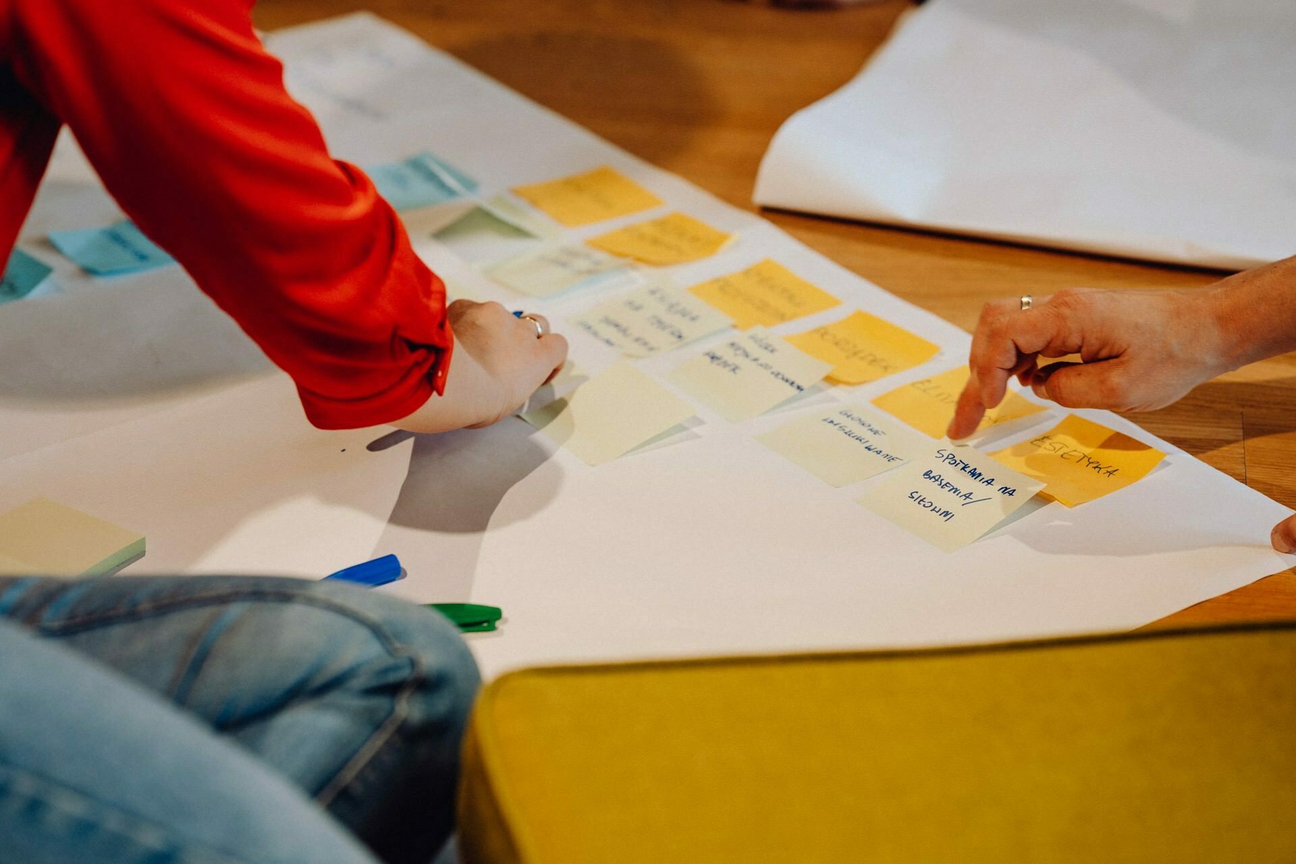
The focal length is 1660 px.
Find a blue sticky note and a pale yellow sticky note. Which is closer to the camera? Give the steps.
Blue sticky note: at (111, 249), depth ≈ 115.9 cm
Pale yellow sticky note: at (950, 495), depth ≈ 93.9 cm
Comparison: 93.9 < 115.9
Closer: pale yellow sticky note
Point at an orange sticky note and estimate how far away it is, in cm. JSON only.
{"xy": [1081, 460], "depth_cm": 96.3}
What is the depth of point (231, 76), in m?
0.782
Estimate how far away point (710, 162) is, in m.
1.326
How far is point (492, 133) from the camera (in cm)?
135.6
